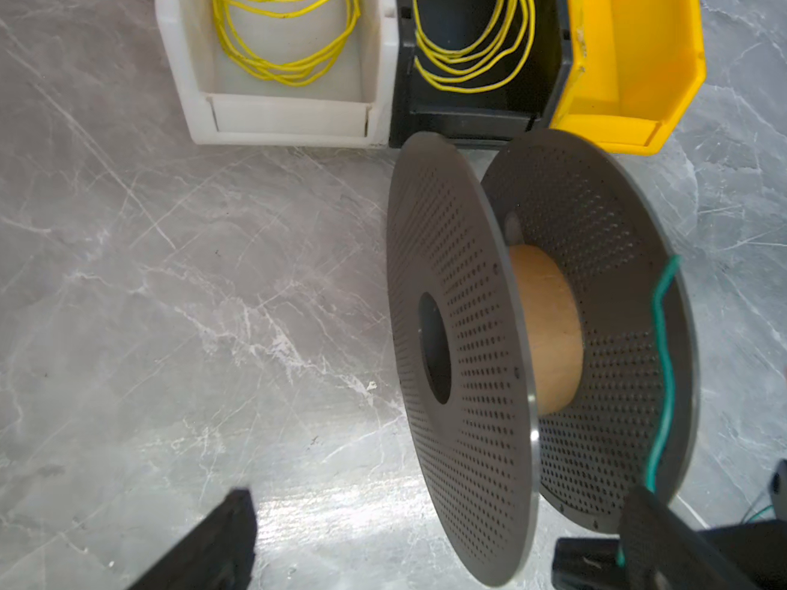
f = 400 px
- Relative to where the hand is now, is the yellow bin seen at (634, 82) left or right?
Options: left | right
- right
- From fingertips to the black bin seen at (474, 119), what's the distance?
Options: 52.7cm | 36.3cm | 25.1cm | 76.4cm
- 25.1cm
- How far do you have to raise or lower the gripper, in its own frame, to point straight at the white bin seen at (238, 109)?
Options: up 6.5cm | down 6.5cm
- up 6.5cm
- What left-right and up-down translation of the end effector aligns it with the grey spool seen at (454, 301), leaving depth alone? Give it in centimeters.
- Right 0.7cm, up 0.2cm
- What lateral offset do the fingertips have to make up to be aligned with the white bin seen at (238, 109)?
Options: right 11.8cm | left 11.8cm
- left 11.8cm
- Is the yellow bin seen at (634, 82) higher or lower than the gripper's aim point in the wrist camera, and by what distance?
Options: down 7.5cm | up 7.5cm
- up 7.5cm
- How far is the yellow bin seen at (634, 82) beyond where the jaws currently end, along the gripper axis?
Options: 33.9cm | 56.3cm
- 33.9cm
